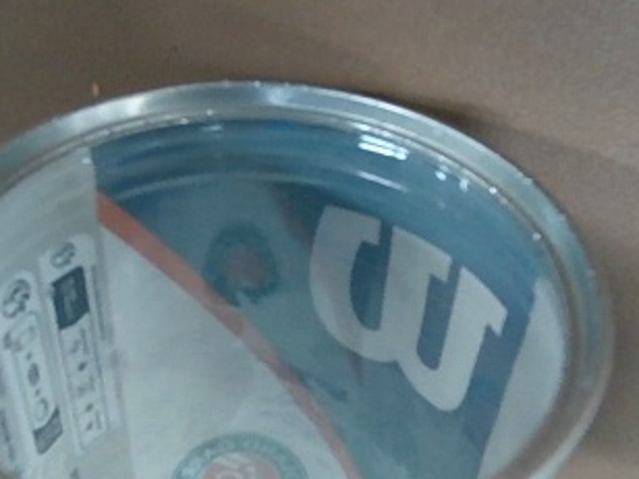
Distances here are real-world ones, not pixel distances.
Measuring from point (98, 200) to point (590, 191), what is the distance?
0.072m

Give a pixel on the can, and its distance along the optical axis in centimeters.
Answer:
(249, 353), 14.3 centimeters

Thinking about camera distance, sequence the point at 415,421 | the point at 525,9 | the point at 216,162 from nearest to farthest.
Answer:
the point at 525,9 < the point at 216,162 < the point at 415,421

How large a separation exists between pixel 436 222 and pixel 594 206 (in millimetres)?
23

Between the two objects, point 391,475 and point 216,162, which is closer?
point 216,162

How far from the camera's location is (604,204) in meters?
0.115

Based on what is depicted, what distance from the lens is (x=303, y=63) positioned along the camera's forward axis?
11.1 cm

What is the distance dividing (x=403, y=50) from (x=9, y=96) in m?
0.059

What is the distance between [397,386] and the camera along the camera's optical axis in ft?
0.458

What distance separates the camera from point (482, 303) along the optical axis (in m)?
0.125

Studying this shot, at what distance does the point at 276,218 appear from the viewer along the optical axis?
12.6cm

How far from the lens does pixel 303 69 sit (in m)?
0.111

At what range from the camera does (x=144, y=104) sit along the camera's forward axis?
11.6cm

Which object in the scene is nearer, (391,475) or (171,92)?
(171,92)

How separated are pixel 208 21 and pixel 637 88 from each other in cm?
5.7

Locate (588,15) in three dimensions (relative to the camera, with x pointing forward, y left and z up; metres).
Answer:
(0.100, -0.033, 0.028)

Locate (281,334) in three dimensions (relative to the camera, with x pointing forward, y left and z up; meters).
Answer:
(0.140, 0.007, -0.017)

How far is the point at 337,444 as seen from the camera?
152 mm
